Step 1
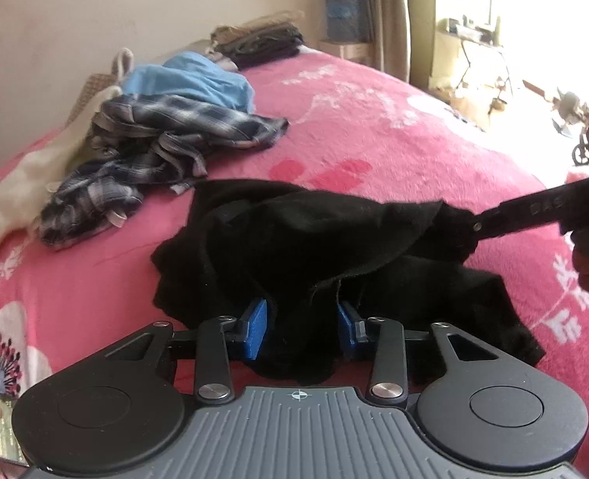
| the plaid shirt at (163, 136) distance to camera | 31.9 cm |
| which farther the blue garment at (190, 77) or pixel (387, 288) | the blue garment at (190, 77) |
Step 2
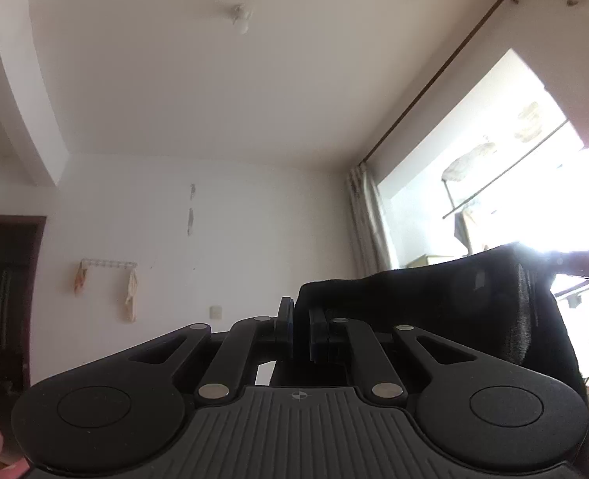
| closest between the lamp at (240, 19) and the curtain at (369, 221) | the lamp |
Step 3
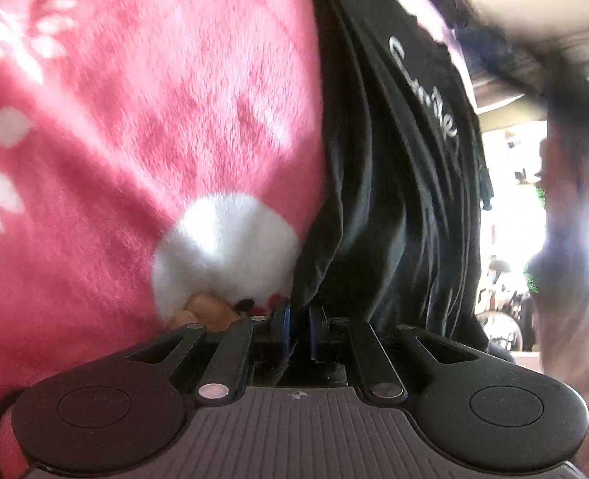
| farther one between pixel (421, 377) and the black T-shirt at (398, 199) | the black T-shirt at (398, 199) |
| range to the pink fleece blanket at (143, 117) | 9.2 cm |
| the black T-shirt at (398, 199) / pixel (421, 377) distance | 14.4 cm |
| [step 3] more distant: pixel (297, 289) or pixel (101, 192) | pixel (297, 289) |
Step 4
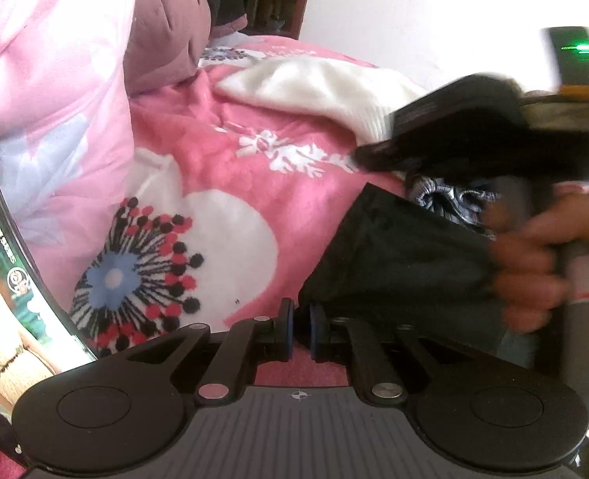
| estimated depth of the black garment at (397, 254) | 20.4 cm |
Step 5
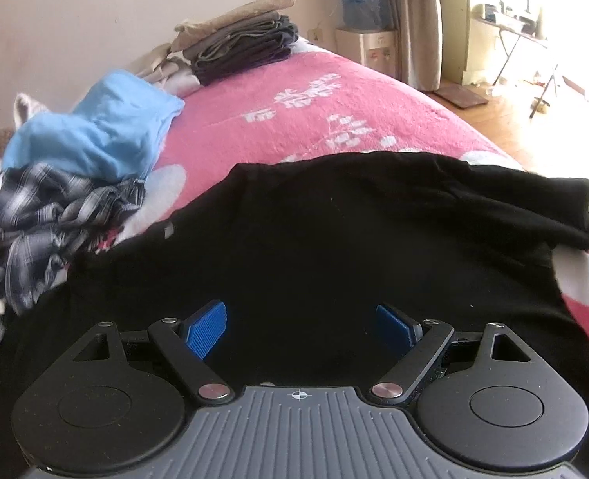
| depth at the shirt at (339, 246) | 20.3 cm |
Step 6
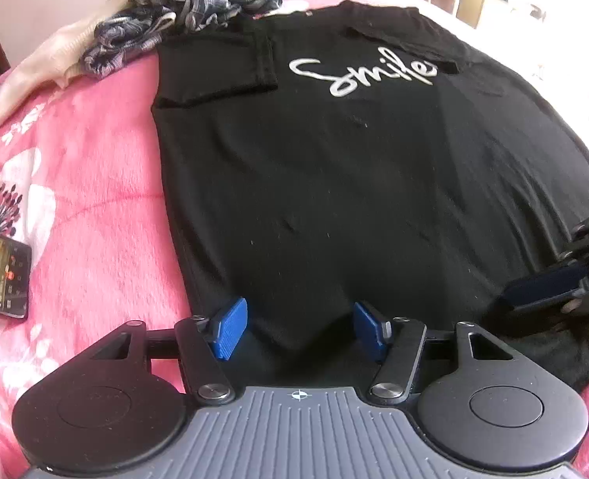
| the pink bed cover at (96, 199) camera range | 19.0 cm |
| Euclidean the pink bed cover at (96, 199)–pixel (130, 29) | 27.2 cm |
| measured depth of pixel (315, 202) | 18.5 cm |
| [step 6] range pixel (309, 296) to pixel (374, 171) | 10.0 cm |
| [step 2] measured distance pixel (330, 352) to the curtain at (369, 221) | 210.0 cm |
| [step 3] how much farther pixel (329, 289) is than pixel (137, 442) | 10.6 cm |
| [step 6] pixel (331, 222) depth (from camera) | 17.8 cm |
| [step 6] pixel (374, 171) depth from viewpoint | 19.7 cm |
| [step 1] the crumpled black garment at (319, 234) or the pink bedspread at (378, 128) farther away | the pink bedspread |
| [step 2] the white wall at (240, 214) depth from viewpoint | 223.0 cm |
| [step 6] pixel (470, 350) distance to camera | 7.2 cm |
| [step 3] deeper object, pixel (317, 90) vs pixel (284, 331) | pixel (317, 90) |
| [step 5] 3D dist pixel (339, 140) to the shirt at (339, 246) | 13.6 cm |
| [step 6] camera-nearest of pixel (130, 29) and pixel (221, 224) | pixel (221, 224) |
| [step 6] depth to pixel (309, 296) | 15.7 cm |
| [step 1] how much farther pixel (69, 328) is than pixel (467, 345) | 13.5 cm |
